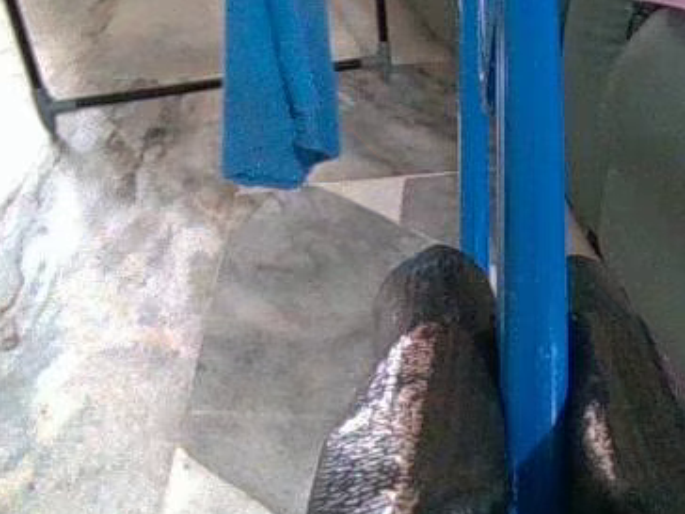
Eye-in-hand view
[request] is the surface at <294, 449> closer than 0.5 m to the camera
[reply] Nope.
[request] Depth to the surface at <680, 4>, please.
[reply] 0.670 m.
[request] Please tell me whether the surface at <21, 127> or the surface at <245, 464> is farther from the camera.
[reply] The surface at <21, 127>.
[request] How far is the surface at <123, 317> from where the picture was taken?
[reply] 0.964 m.
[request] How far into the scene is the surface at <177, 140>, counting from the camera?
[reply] 1.178 m.
